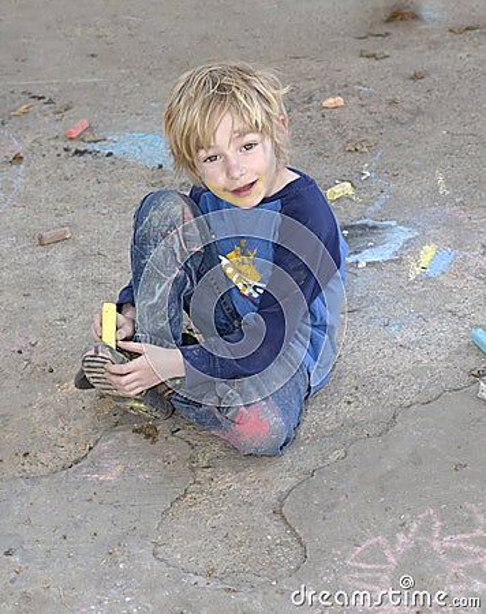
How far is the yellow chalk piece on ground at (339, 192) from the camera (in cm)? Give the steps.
Endpoints: (326, 196), (352, 186)
Physical size ≈ 11.6 cm
Apparent size = √((352 − 326)² + (196 − 186)²) = 28 px
Focal length ≈ 1770 px
Depth = focal length × physical size ÷ apparent size = 1770 × 11.6 ÷ 28 = 733.3 cm
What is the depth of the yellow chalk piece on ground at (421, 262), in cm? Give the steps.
Endpoints: (434, 244), (410, 280)
Physical size ≈ 15.5 cm
Apparent size = √((434 − 410)² + (280 − 244)²) = 43 px
Depth = focal length × physical size ÷ apparent size = 1770 × 15.5 ÷ 43 = 638.0 cm
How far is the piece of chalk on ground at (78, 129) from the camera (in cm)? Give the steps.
Endpoints: (67, 138), (88, 121)
Physical size ≈ 13.4 cm
Apparent size = √((88 − 67)² + (138 − 121)²) = 27 px
Depth = focal length × physical size ÷ apparent size = 1770 × 13.4 ÷ 27 = 878.4 cm
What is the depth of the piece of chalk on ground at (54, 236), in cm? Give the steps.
Endpoints: (37, 241), (70, 232)
Physical size ≈ 13.4 cm
Apparent size = √((70 − 37)² + (241 − 232)²) = 34 px
Depth = focal length × physical size ÷ apparent size = 1770 × 13.4 ÷ 34 = 697.6 cm
